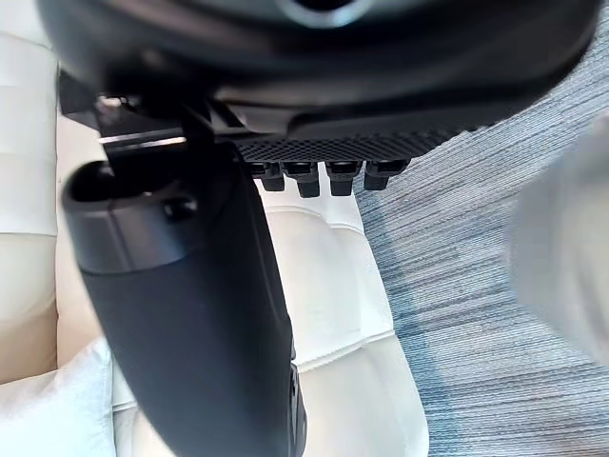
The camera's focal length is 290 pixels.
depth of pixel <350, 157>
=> 8.4 cm
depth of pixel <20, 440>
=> 33.5 cm
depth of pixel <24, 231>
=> 58.7 cm
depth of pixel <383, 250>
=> 69.9 cm
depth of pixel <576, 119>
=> 54.9 cm
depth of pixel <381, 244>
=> 70.6 cm
